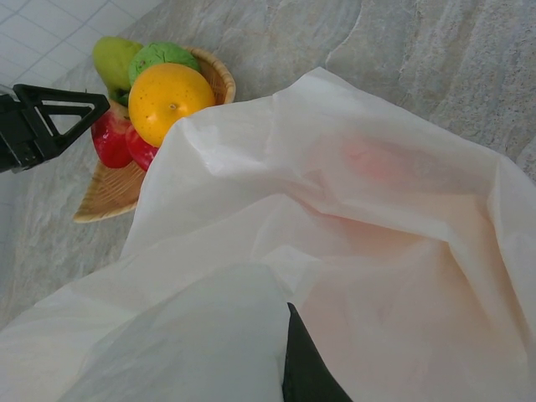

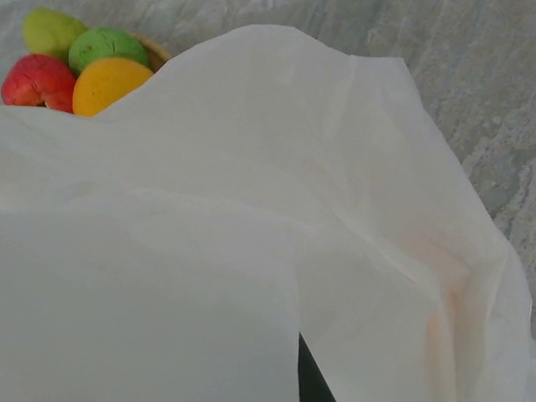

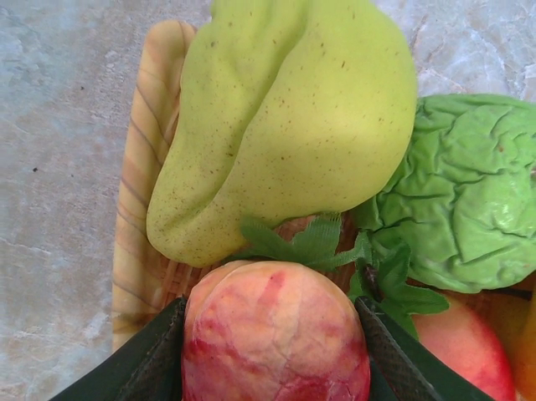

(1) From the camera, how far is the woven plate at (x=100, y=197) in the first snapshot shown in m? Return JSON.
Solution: {"result_m": 0.373}
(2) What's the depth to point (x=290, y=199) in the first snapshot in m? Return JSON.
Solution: {"result_m": 0.220}
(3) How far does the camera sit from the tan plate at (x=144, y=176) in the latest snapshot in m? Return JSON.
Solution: {"result_m": 0.104}
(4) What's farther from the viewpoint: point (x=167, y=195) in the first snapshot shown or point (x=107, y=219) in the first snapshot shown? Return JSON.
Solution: {"result": "point (x=107, y=219) in the first snapshot shown"}
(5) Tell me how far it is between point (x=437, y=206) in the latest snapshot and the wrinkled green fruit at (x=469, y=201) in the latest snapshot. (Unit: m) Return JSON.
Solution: {"result_m": 0.008}
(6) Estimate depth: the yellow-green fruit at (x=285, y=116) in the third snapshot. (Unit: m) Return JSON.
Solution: {"result_m": 0.067}
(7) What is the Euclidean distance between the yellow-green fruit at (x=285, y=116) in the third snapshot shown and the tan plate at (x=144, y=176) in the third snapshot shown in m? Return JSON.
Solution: {"result_m": 0.057}
